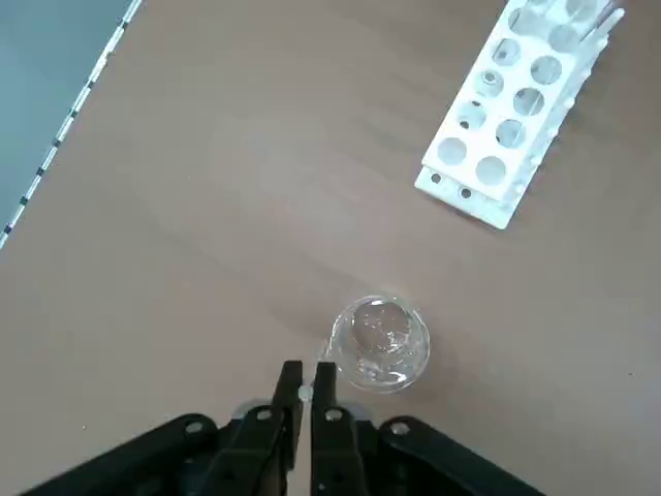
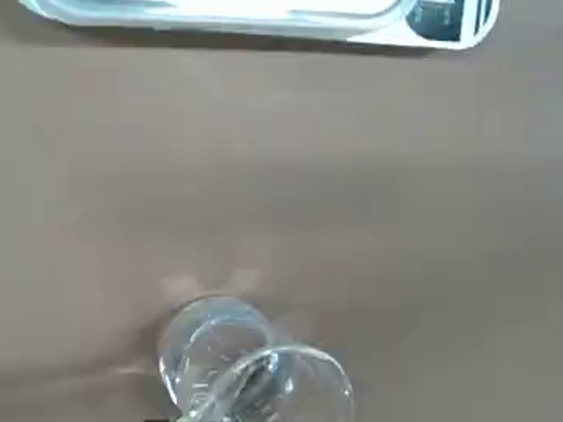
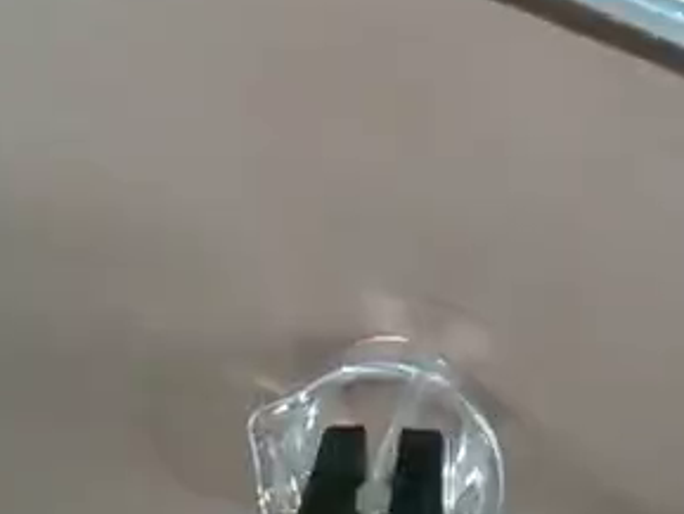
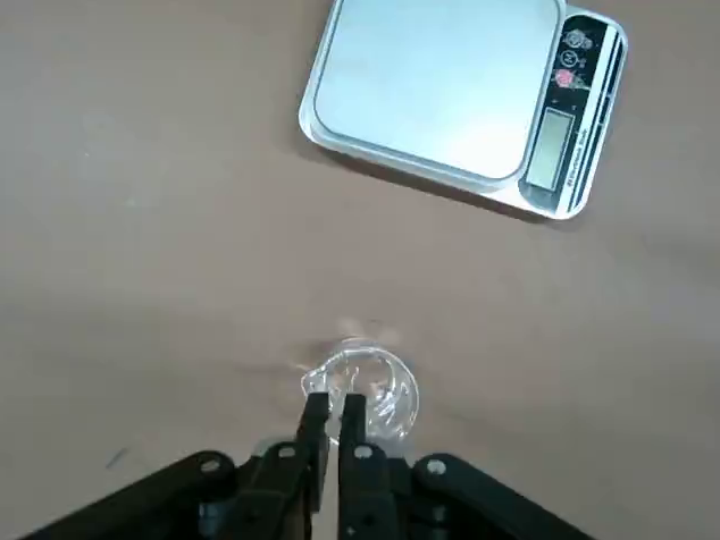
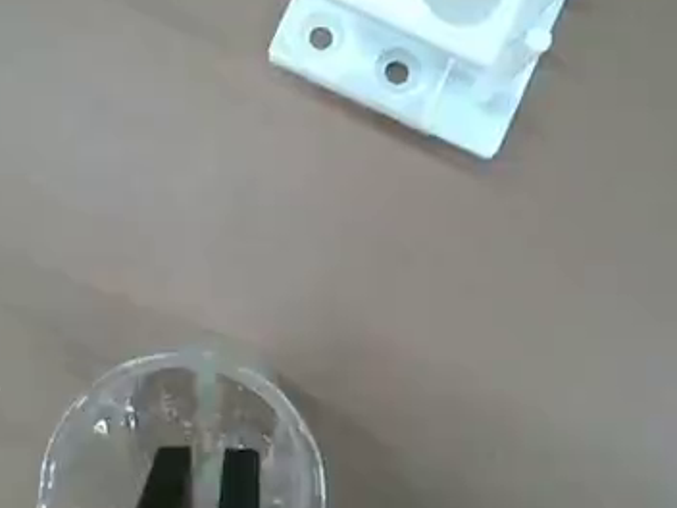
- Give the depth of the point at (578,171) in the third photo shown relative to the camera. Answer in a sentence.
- The point at (578,171) in the third photo shown has a depth from the camera of 28.6 centimeters.
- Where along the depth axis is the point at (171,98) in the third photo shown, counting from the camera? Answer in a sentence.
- The camera is separated from the point at (171,98) in the third photo shown by 29.6 centimeters.
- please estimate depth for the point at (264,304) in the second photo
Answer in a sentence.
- The point at (264,304) in the second photo appears at a camera distance of 27.4 centimeters.
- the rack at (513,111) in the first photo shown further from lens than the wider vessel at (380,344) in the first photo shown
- no
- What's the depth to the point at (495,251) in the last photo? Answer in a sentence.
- The camera sees the point at (495,251) in the last photo at a depth of 31.2 centimeters.
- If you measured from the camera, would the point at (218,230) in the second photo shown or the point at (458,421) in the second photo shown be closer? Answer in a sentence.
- Comparing the point at (218,230) in the second photo shown and the point at (458,421) in the second photo shown, the smaller distance from the camera belongs to the point at (218,230) in the second photo shown.
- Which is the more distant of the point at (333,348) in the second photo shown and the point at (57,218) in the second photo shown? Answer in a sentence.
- As for the point at (333,348) in the second photo shown and the point at (57,218) in the second photo shown, the farther away is the point at (333,348) in the second photo shown.
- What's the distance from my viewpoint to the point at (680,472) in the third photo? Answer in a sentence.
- The z-distance from the camera to the point at (680,472) in the third photo is 28.8 centimeters.
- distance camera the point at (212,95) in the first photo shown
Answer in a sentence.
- The range from the camera to the point at (212,95) in the first photo shown is 44.5 centimeters.
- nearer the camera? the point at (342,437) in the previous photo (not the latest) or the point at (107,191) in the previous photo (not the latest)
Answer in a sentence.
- Between the point at (342,437) in the previous photo (not the latest) and the point at (107,191) in the previous photo (not the latest), the one more in the foreground is the point at (342,437) in the previous photo (not the latest).
